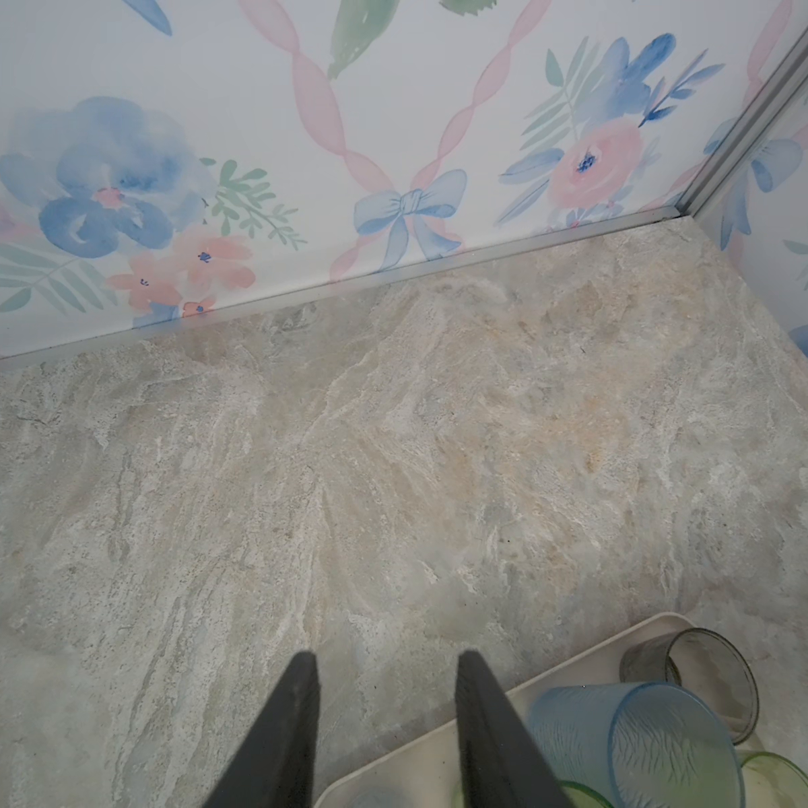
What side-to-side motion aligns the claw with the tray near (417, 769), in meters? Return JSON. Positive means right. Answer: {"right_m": 0.020}
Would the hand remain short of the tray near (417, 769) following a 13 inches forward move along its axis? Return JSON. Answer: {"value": false}
